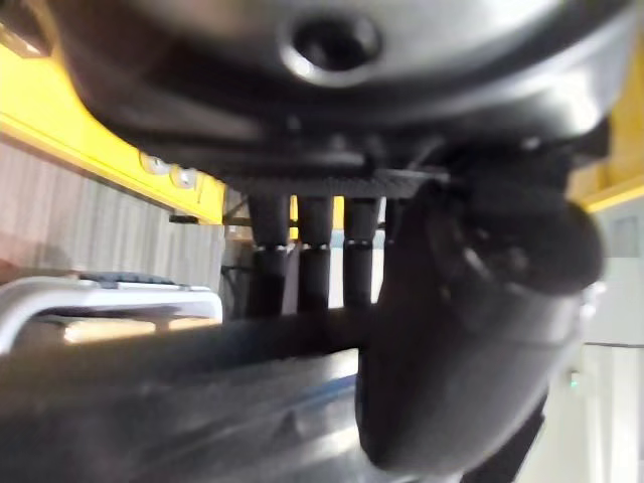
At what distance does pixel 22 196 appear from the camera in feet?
2.367

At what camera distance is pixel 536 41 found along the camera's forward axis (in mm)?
37

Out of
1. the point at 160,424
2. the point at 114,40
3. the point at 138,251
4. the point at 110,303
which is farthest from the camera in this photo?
the point at 138,251

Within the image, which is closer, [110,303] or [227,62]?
[227,62]

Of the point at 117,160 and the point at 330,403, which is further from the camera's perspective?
the point at 117,160

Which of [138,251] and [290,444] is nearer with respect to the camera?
[290,444]

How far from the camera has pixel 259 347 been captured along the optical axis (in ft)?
0.237

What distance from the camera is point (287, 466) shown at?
7.8 centimetres

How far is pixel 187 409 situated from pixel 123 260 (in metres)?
1.229

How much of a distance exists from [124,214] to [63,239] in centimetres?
23.4

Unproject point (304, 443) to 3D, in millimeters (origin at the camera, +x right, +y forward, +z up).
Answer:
(-8, 76, -47)

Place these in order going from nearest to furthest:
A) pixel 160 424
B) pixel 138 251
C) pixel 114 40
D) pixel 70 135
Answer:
1. pixel 114 40
2. pixel 160 424
3. pixel 70 135
4. pixel 138 251

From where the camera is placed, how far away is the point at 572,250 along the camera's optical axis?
42mm

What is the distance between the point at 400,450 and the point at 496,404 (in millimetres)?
26

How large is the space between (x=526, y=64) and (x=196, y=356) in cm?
7.8

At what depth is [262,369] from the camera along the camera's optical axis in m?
0.071

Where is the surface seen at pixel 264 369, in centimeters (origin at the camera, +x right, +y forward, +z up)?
(-1.7, 7.1, -2.6)

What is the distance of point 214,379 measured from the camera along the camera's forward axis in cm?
6.7

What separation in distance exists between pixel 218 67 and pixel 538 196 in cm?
5.1

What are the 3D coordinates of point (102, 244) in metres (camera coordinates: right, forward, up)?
(-0.752, 0.968, 0.048)

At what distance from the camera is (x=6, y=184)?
0.681m

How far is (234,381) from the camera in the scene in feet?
0.224
